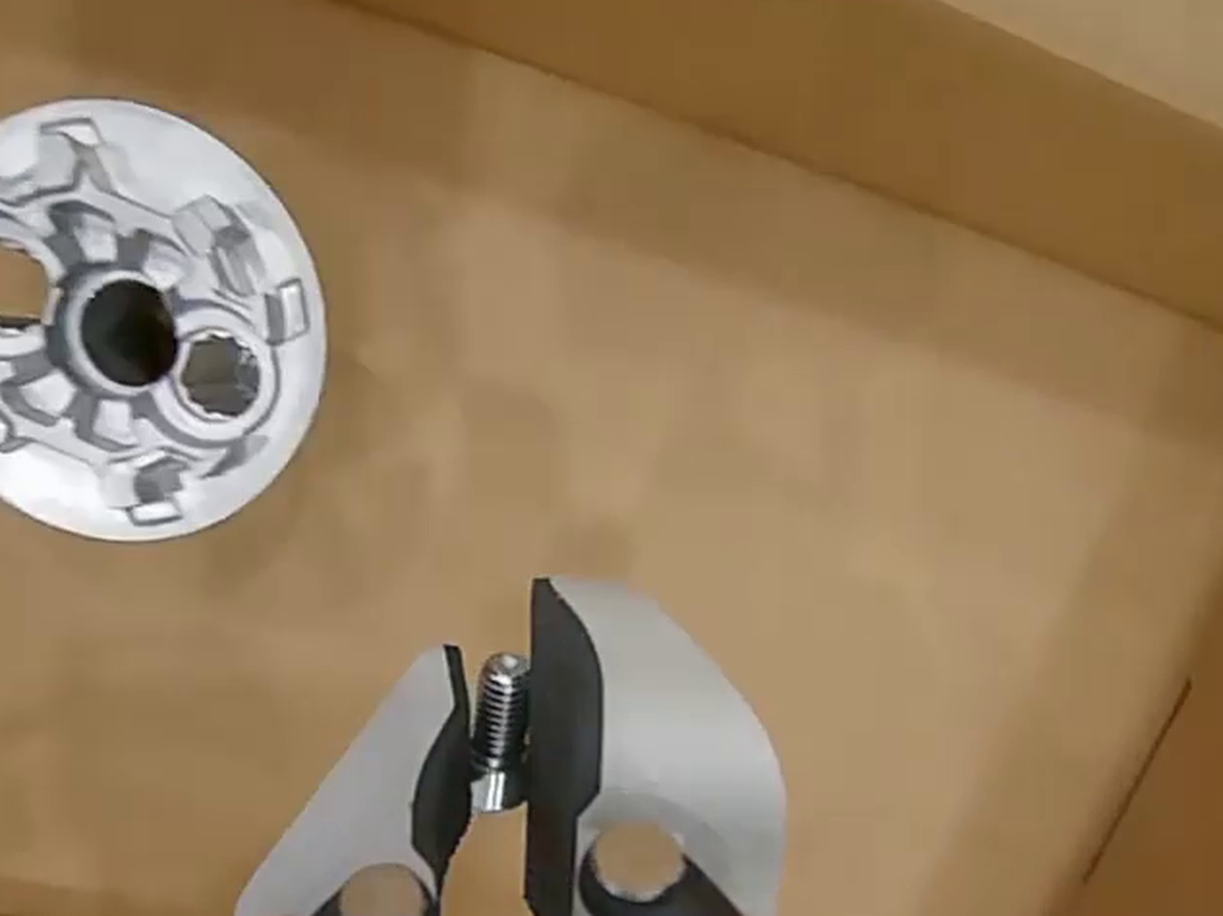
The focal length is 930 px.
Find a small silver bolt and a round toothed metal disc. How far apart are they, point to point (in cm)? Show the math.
Small silver bolt: pixel (499, 729), depth ≈ 12.1 cm
Round toothed metal disc: pixel (113, 319), depth ≈ 12.5 cm
Gap in the image plane ≈ 7.6 cm
Depth gap = 12.5 − 12.1 = 0.4 cm
Total distance = √(gap in the image plane² + depth gap²) = √(7.6² + 0.4²) = 7.6 cm
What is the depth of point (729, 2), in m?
0.127
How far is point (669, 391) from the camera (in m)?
0.191
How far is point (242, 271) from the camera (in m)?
0.125
